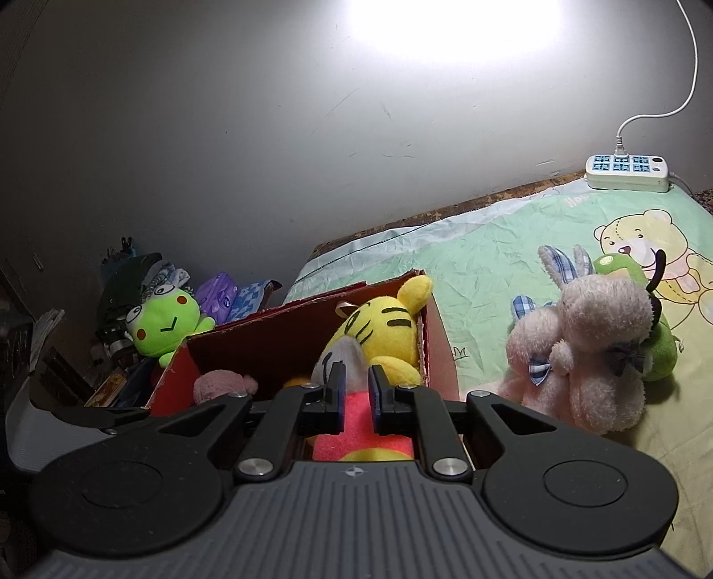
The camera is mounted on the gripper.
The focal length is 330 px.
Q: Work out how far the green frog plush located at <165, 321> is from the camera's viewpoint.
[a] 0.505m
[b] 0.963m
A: a
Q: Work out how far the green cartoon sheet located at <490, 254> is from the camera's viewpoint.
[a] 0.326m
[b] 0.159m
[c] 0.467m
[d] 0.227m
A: c
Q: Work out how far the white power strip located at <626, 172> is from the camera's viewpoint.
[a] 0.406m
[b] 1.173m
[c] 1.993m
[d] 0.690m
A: a
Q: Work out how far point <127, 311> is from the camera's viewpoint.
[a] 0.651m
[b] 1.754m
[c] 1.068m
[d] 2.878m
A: a
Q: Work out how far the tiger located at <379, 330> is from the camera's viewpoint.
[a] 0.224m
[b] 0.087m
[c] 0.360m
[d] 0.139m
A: a
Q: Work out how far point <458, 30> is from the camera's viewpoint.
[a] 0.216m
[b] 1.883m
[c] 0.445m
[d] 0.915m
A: c
